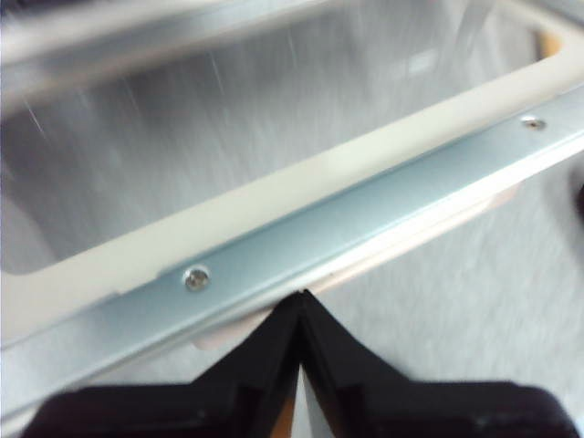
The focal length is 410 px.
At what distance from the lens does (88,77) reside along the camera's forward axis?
19.6 centimetres

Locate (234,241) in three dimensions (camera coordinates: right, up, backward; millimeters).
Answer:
(-19, -6, -123)

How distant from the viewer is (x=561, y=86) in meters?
0.154

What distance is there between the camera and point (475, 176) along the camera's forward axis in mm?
130

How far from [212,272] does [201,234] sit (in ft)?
0.051

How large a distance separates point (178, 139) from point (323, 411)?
8.10 inches

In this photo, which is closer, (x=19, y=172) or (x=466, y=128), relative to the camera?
(x=466, y=128)

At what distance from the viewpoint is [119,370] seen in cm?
10.8

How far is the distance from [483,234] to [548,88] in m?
0.168

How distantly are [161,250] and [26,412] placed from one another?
5.2cm

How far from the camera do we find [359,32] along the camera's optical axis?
10.87 inches

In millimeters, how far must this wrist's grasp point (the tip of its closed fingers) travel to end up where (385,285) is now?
177

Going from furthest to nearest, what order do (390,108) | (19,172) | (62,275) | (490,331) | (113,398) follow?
(490,331) → (390,108) → (19,172) → (62,275) → (113,398)

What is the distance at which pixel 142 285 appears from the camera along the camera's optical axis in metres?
0.116

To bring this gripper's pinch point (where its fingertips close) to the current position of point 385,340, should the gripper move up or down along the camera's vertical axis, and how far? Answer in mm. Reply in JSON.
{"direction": "down", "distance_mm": 55}

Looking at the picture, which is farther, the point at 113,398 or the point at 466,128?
the point at 466,128

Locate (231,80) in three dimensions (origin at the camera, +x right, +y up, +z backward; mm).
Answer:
(-42, 87, -259)

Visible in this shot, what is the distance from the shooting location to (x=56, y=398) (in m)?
0.056

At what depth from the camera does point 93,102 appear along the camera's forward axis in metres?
0.241

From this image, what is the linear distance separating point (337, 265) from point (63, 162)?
0.193 m

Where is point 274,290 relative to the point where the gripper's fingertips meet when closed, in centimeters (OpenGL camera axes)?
(-0.8, 1.0, 0.7)

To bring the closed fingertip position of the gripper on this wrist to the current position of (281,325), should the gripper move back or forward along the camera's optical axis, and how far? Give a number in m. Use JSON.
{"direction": "back", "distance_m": 0.019}

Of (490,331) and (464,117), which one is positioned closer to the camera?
(464,117)

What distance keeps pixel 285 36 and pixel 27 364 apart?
0.229 m

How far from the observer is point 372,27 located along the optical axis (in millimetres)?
278

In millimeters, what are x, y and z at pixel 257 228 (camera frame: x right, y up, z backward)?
(-12, -3, -125)

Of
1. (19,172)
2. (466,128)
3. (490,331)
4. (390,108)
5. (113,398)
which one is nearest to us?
(113,398)
